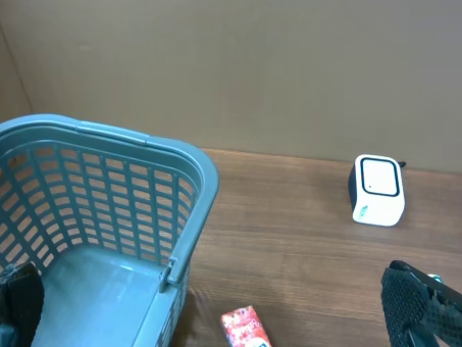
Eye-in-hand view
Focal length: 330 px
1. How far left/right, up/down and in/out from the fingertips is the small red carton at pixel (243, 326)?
43 mm right / 354 mm down / 259 mm forward
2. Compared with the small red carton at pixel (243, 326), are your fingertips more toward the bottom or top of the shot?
top
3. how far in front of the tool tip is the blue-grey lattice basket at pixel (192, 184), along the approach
about 249 mm
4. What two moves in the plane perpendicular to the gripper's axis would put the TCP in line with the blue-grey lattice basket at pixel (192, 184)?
24 mm left / 109 mm down
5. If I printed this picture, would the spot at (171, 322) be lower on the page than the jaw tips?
yes
